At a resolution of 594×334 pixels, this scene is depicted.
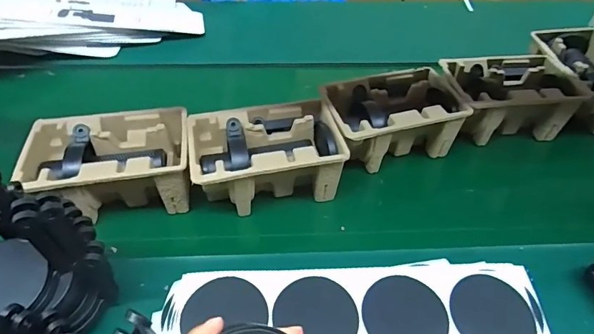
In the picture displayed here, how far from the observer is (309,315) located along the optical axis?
46.1 centimetres

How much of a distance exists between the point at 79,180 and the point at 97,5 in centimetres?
69.4

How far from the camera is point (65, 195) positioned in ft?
1.798

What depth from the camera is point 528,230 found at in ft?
2.081

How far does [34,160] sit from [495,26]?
3.747 ft

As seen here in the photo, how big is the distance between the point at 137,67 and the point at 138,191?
48.2cm

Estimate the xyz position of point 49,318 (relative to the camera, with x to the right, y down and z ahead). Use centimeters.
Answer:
(-23.7, 14.6, 39.1)

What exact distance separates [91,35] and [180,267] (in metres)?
0.672

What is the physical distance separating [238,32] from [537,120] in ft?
2.404

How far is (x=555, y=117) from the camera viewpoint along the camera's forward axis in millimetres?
740

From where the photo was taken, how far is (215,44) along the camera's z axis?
1.026 meters

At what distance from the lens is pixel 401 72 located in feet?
2.463

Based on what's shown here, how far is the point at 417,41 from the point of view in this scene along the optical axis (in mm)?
1122

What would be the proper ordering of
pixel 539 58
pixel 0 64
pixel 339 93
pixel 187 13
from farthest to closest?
pixel 187 13
pixel 0 64
pixel 539 58
pixel 339 93

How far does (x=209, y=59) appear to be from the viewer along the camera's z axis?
1.028 m

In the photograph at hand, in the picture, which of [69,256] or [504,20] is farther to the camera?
[504,20]

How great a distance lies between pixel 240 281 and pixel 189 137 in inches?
9.12

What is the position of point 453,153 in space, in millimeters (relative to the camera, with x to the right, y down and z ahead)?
(290, -25, 752)

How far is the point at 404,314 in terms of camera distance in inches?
17.92

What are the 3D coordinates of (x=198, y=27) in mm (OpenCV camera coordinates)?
(-259, -365, 1059)

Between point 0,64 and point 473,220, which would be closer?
point 473,220

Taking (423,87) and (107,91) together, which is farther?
(107,91)

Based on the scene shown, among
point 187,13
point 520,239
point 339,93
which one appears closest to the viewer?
point 520,239
